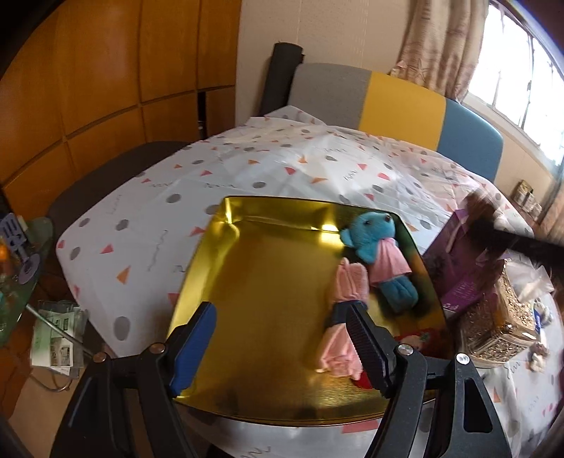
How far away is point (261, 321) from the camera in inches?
8.91

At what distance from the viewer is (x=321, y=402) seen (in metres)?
0.164

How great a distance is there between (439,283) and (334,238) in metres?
0.174

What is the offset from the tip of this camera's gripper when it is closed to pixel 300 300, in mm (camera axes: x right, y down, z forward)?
(24, 30, 117)

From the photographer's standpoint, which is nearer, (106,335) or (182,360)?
(182,360)

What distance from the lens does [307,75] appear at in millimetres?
823

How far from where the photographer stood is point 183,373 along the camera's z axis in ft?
0.218

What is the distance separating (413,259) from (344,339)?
0.536 feet

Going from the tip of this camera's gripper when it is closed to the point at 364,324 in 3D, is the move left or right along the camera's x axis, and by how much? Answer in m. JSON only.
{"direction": "right", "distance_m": 0.039}

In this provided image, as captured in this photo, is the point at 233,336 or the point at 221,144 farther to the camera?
the point at 221,144

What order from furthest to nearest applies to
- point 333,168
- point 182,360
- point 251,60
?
point 251,60
point 333,168
point 182,360

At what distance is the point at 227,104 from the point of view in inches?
46.68

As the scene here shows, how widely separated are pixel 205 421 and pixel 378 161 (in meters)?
0.677

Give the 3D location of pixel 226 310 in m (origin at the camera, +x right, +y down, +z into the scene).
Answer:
(-0.060, 0.073, 0.232)

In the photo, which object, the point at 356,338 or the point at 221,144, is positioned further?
the point at 221,144

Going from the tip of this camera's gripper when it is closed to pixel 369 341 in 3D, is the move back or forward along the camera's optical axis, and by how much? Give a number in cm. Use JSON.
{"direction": "back", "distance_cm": 5.2}

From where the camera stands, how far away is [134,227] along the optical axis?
324 millimetres

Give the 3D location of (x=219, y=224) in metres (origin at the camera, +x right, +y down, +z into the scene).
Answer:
(-0.086, -0.029, 0.294)

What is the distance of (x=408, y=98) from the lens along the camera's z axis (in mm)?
671

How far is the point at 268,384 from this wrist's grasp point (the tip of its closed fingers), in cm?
10.9

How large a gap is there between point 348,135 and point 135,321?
90.2 cm

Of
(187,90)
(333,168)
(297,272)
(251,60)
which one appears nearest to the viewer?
(297,272)

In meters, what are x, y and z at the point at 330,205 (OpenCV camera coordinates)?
(0.075, -0.060, 0.314)

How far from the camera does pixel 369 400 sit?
0.162 metres

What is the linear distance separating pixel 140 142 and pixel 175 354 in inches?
41.20

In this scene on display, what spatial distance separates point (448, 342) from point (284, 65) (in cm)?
128.6

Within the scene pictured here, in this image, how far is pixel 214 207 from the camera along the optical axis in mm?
373
